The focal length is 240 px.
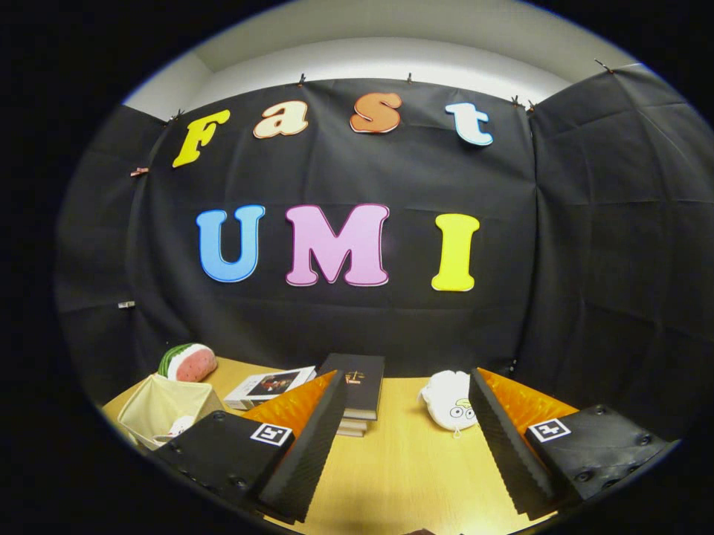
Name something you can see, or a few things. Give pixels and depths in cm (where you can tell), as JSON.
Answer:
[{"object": "wooden table", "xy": [404, 469]}, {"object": "storage box", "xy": [165, 407]}, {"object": "flat white booklet", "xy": [268, 386], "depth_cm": 55.0}, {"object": "watermelon slice", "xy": [187, 362]}]

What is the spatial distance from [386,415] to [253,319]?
25.52 inches

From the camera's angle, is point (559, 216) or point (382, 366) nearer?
point (382, 366)

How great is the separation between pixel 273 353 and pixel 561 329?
1.174 meters

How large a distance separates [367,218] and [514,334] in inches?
33.47

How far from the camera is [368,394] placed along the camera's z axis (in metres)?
0.480

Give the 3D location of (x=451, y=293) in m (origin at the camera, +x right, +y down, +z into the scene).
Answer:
(0.355, 0.112, 0.873)

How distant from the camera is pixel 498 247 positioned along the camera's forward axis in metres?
0.853

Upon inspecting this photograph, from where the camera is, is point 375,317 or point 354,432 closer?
point 354,432

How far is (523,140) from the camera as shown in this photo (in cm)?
80.4

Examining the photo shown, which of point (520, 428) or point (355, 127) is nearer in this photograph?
point (520, 428)

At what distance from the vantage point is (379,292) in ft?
2.886

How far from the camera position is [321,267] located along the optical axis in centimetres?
87.7

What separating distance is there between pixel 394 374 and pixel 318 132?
1164 mm

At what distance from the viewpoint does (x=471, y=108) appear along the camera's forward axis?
2.626ft

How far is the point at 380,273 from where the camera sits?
87.3 cm

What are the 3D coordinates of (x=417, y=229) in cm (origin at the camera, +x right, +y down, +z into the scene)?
(21.6, -16.1, 85.6)

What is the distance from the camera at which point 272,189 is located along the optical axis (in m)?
0.858
